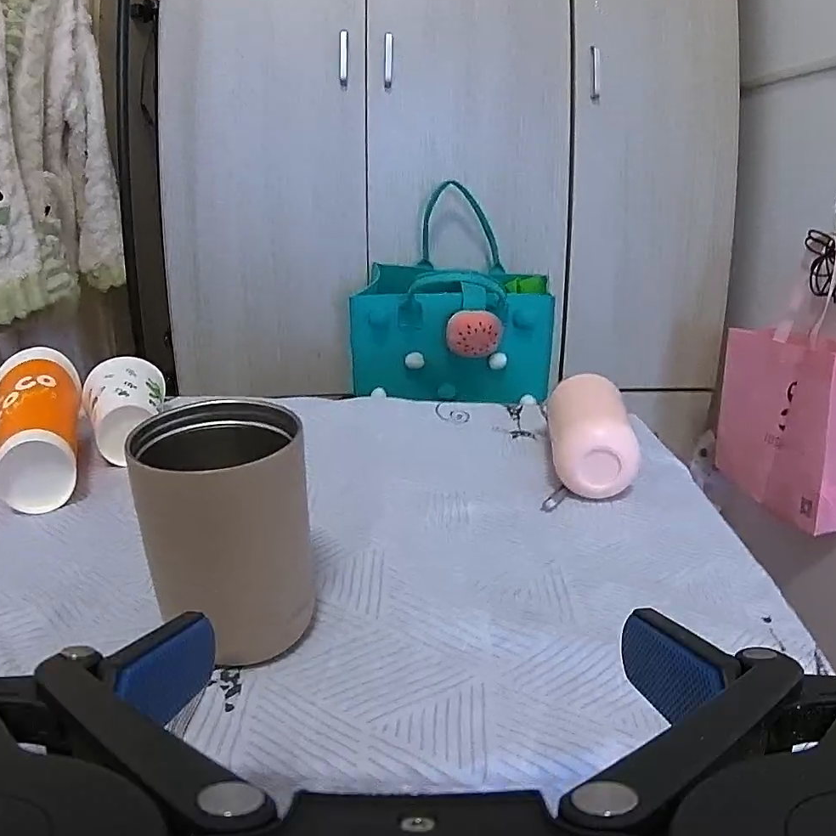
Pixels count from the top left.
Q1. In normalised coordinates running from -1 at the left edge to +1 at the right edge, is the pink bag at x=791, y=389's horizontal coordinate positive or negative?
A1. positive

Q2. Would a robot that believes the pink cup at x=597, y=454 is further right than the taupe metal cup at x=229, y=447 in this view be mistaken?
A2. no

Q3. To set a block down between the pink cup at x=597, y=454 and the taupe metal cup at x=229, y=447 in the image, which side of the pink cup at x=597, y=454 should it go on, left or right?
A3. left

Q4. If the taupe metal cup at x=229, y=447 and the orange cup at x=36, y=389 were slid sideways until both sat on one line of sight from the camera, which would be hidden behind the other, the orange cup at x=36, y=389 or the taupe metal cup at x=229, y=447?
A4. the orange cup

